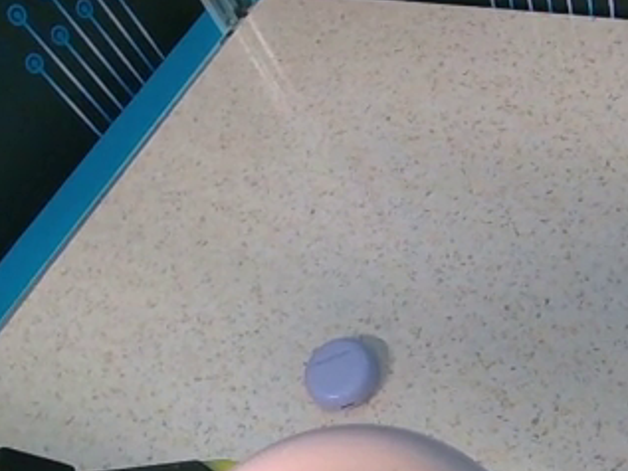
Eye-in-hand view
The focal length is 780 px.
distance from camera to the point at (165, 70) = 85.3 centimeters
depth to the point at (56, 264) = 71.4 centimeters
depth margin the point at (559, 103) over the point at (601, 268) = 10.2 centimeters
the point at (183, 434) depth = 54.5 centimeters
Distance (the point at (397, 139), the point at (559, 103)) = 13.2 centimeters
